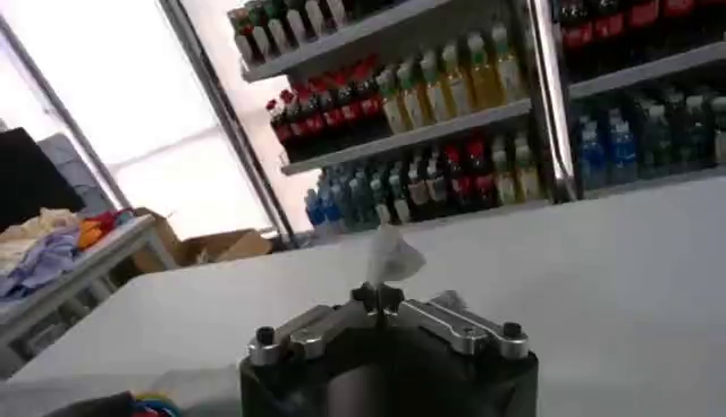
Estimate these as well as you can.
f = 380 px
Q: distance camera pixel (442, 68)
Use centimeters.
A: approx. 113.8 centimeters
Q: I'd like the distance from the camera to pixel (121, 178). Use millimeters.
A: approx. 2724 millimeters
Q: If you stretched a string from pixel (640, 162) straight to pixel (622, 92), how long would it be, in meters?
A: approx. 0.253 meters
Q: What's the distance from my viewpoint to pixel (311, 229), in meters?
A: approx. 2.345 meters
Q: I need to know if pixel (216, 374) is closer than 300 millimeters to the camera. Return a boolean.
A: false
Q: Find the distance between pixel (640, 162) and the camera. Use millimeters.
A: approx. 1061 millimeters
